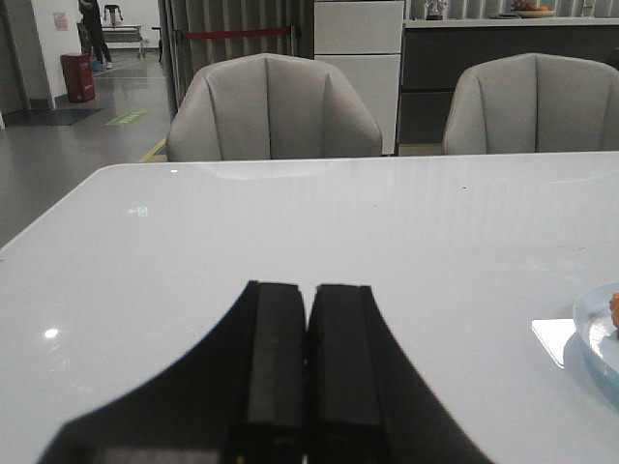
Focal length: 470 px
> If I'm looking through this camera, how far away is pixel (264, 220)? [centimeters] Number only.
64.5
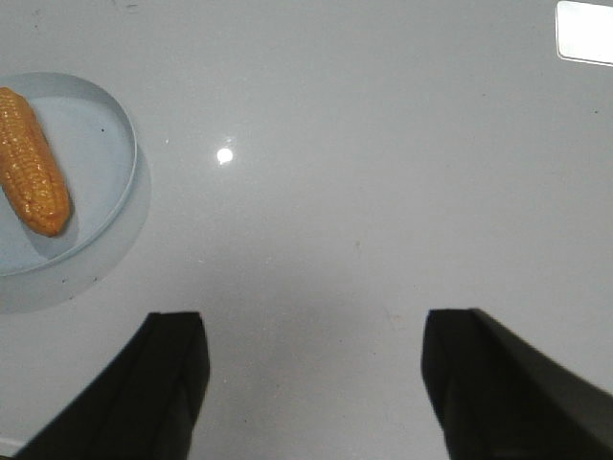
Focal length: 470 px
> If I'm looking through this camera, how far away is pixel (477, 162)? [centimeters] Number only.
40.4
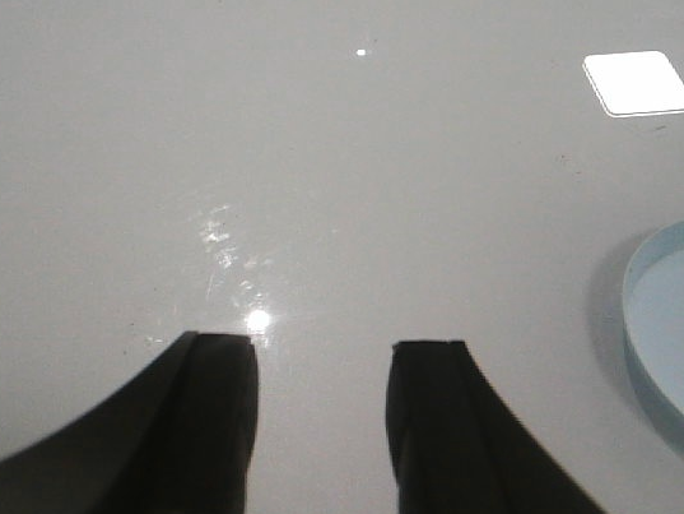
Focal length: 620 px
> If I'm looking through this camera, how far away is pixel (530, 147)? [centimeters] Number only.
51.4
